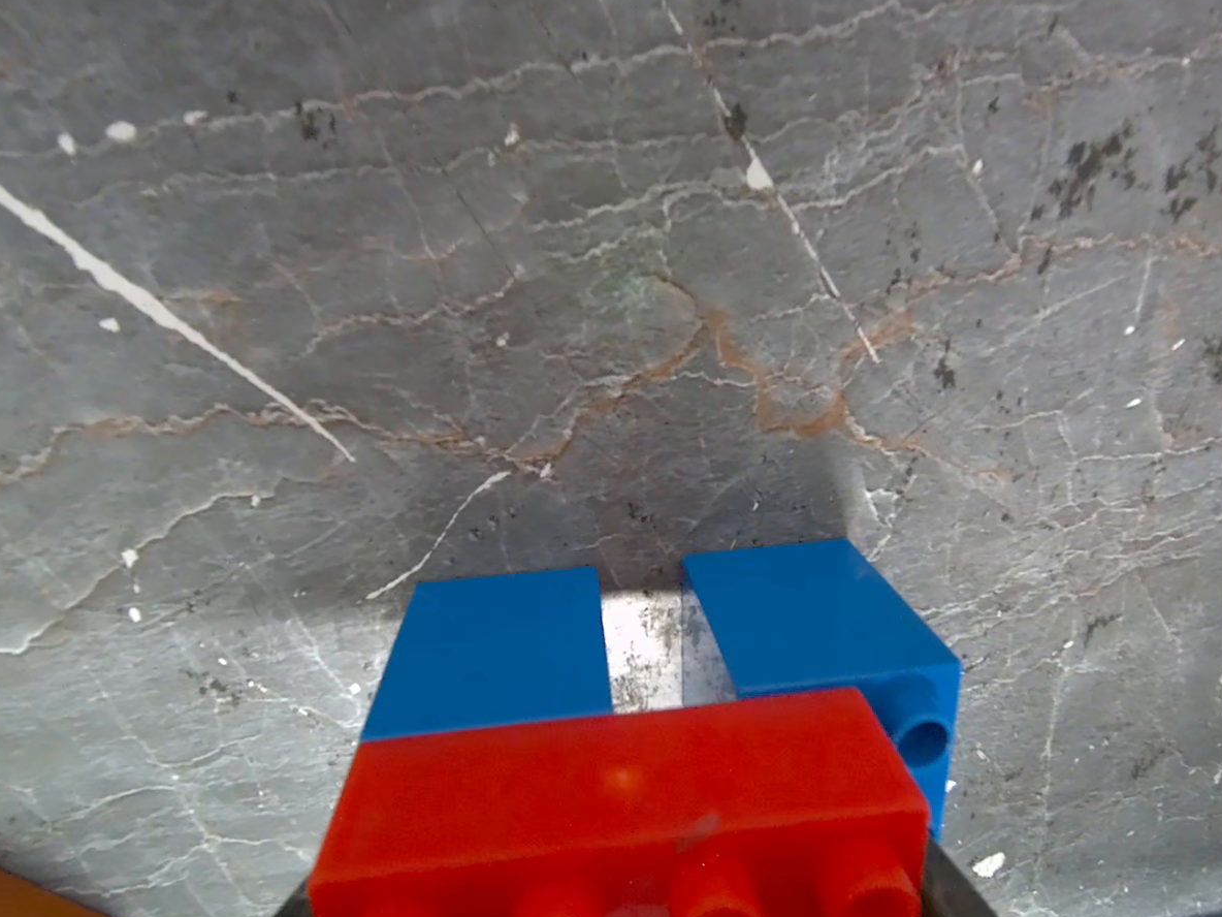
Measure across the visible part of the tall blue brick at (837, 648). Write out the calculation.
True span ~ 4.7 cm
Edges: (701, 555), (954, 729)
Span in the image = sqrt((954 - 701)**2 + (729 - 555)**2) = 307 px
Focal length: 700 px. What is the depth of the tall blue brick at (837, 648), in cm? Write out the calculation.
Distance from the camera = focal length * true span / span in the image = 700 * 4.7 / 307 = 10.7 cm
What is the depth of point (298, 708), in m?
0.12
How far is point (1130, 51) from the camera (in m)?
0.11
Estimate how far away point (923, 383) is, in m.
0.12
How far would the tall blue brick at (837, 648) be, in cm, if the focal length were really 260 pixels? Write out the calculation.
Distance from the camera = focal length * true span / span in the image = 260 * 4.7 / 307 = 4.0 cm
